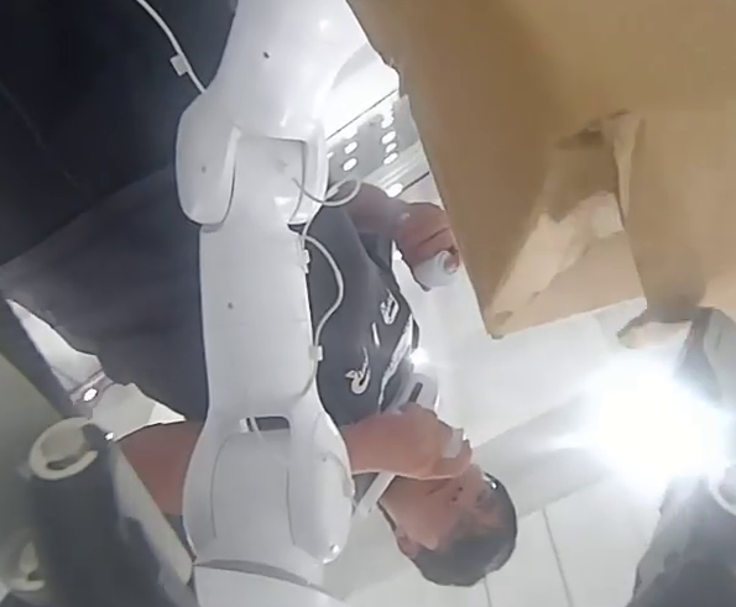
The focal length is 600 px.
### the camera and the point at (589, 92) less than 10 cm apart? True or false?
true

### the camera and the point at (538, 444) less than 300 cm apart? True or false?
false

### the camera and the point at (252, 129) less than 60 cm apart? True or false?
true

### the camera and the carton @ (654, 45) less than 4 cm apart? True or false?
false

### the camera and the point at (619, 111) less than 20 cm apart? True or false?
true

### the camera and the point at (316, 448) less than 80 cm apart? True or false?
true

